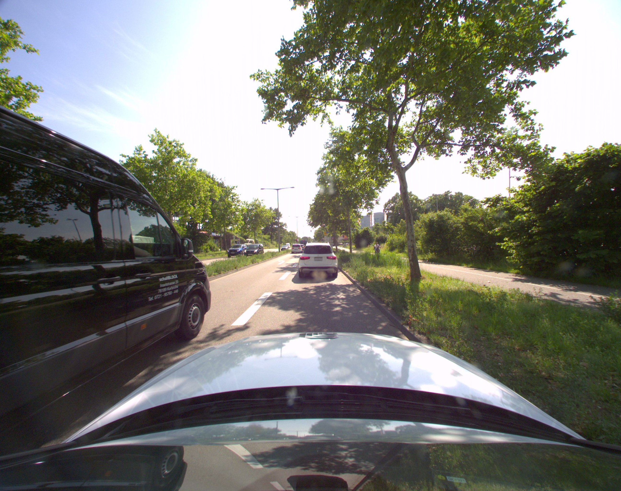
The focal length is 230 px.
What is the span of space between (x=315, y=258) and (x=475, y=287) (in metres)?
5.90

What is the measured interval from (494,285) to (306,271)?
262 inches

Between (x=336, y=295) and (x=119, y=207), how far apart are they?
18.2 feet

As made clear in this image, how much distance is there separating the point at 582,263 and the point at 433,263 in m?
8.82

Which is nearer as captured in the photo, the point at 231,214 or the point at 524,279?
the point at 524,279

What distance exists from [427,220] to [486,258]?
588cm

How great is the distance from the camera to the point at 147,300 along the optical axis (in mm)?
2792

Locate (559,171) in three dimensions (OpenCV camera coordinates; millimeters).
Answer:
(9364, -2741, 8882)

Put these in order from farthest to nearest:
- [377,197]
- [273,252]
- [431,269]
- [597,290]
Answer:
[273,252] → [377,197] → [431,269] → [597,290]

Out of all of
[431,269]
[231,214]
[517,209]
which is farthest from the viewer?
[231,214]

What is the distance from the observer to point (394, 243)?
30074 mm

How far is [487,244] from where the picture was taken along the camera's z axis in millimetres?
13965

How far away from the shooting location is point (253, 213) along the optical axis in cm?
5774

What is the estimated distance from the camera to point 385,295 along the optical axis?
5.75 meters

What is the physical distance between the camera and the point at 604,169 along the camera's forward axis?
7502 mm

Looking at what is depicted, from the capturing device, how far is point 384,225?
65461mm

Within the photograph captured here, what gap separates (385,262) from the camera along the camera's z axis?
1453cm

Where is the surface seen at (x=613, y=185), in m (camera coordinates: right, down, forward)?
(10.18, -1.97, 7.93)

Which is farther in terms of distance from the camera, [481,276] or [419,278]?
[481,276]

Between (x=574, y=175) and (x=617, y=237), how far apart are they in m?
2.47

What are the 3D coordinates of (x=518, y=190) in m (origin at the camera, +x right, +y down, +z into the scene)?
(8.92, -2.33, 10.18)

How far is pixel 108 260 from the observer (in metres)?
2.34

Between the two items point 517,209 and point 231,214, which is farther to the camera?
point 231,214
